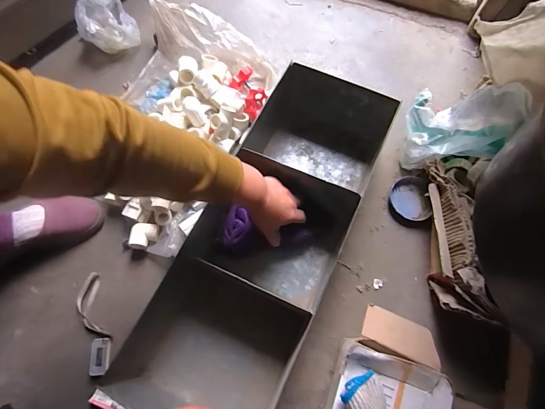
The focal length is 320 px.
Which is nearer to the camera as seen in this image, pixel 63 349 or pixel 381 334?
pixel 381 334

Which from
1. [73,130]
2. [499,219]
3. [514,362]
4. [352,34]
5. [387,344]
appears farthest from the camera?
[352,34]

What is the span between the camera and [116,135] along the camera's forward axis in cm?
26.4

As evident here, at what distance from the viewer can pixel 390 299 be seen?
1.716ft

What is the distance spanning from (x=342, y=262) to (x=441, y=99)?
1.379 feet

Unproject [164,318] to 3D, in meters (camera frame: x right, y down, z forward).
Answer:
(-0.171, 0.180, 0.501)

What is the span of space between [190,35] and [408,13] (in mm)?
512

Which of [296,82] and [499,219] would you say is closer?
[499,219]

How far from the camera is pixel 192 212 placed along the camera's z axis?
22.03 inches

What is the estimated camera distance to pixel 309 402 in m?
0.471

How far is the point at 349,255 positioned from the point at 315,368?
0.187 m

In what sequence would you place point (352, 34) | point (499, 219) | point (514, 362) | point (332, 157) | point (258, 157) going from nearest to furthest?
1. point (514, 362)
2. point (499, 219)
3. point (258, 157)
4. point (332, 157)
5. point (352, 34)

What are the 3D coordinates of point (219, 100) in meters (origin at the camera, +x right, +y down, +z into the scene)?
(-0.103, -0.200, 0.606)

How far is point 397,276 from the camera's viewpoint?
538 millimetres

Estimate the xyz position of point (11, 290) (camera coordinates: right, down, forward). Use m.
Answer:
(-0.447, 0.148, 0.541)

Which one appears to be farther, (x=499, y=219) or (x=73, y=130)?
(x=499, y=219)

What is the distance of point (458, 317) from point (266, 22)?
2.424 ft

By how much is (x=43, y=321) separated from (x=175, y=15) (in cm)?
62.3

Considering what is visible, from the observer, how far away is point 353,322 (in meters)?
0.509

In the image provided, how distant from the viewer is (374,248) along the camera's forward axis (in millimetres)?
556

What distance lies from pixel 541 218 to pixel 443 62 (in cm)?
48.6

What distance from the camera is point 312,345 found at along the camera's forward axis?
0.499 metres

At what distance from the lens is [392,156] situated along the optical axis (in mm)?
612
